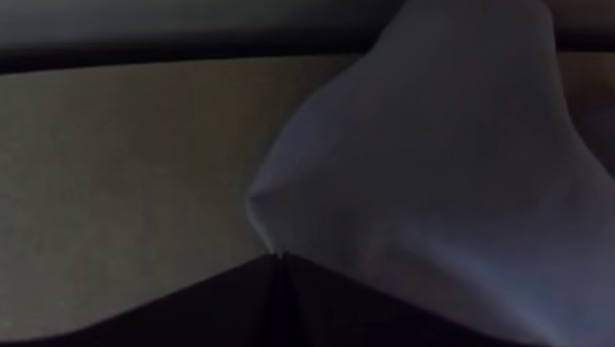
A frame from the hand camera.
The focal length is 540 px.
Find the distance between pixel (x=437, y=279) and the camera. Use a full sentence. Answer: The estimated depth of pixel (x=437, y=279) from the camera is 0.13 metres.
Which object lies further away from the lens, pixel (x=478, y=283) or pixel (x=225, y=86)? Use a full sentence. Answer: From the camera's viewpoint, the farther of pixel (x=478, y=283) and pixel (x=225, y=86) is pixel (x=225, y=86).
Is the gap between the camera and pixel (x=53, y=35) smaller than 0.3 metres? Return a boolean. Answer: true
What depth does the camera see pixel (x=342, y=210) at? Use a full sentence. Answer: The depth of pixel (x=342, y=210) is 0.13 metres.
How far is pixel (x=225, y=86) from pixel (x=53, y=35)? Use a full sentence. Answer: The straight-line distance between pixel (x=225, y=86) and pixel (x=53, y=35) is 0.06 metres.
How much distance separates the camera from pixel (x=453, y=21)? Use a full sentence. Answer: Pixel (x=453, y=21) appears at a camera distance of 0.15 metres.
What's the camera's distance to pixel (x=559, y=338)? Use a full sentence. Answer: Relative to the camera, pixel (x=559, y=338) sits at a depth of 0.13 metres.
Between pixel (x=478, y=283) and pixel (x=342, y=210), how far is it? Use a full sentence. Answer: As the crow flies, pixel (x=342, y=210) to pixel (x=478, y=283) is 0.04 metres.
